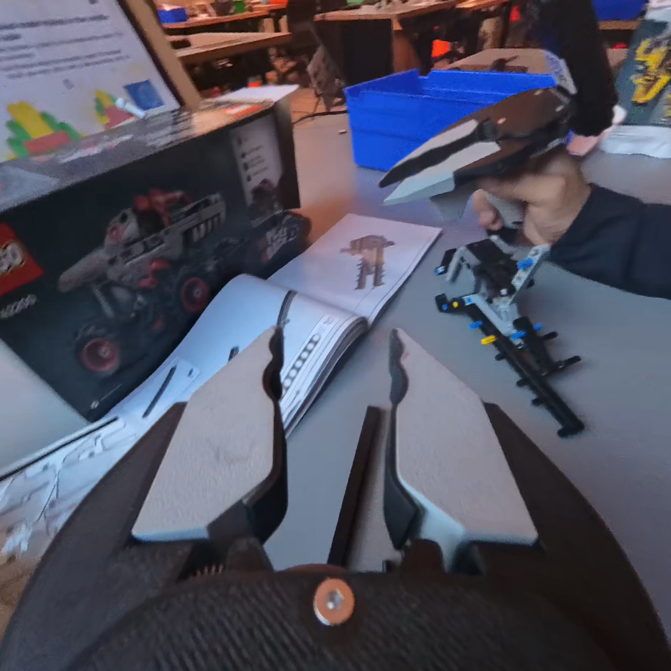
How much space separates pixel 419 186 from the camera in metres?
0.319

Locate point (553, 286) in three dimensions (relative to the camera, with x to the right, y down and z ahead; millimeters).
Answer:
(210, -45, 334)

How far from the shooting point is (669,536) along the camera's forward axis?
17.2 centimetres

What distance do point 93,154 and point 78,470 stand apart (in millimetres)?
211

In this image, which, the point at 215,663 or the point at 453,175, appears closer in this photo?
the point at 215,663

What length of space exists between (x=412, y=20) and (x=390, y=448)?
3.838 meters

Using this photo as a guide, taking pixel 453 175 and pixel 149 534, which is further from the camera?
pixel 453 175

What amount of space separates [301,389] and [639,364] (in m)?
0.256

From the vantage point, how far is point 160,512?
6.3cm

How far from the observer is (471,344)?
285 mm

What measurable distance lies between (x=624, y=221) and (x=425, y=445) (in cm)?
35.0

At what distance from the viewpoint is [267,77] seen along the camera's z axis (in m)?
4.602

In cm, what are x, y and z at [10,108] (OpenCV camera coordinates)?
(-26.0, -17.9, 29.3)

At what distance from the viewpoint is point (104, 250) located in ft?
0.738

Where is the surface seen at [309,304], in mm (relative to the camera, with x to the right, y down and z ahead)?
(-21, -24, 289)

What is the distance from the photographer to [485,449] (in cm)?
7.7

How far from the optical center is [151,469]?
72mm

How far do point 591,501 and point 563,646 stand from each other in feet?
0.638

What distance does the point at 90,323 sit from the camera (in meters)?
0.229

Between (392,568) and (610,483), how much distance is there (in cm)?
14.0
